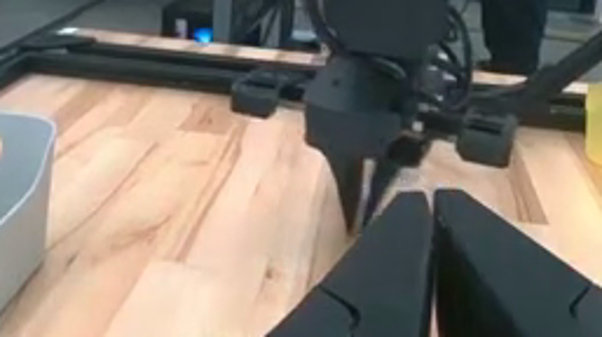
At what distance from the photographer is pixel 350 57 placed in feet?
1.329

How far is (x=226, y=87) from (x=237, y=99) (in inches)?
11.15

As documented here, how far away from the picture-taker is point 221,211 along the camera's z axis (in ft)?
1.821

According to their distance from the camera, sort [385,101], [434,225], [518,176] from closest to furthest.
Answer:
1. [434,225]
2. [385,101]
3. [518,176]

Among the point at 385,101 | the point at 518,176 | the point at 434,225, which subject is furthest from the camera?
the point at 518,176

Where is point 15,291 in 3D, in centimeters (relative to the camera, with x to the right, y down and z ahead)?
(-15.6, 6.6, 44.2)

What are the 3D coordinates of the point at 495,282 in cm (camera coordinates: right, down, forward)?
(2.0, 1.1, 7.7)

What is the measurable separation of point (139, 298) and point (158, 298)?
1.0 cm

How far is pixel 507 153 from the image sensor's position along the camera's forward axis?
46.6cm

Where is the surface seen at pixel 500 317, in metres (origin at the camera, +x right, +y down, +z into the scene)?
(0.019, 0.014, 0.072)

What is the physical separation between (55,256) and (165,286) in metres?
0.075

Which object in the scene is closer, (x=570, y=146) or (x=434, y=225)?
(x=434, y=225)

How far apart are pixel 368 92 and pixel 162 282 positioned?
0.169 m

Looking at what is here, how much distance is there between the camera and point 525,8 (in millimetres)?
1902

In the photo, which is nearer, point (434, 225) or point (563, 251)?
point (434, 225)

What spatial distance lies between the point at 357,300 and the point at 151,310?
382mm

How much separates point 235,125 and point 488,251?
63.1 centimetres

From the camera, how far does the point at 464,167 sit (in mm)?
647

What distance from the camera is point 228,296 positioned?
0.457m

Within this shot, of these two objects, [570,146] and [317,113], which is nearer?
[317,113]

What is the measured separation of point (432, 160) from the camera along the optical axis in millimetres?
653

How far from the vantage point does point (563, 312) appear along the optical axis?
0.069 m

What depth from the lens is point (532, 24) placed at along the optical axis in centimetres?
192.7
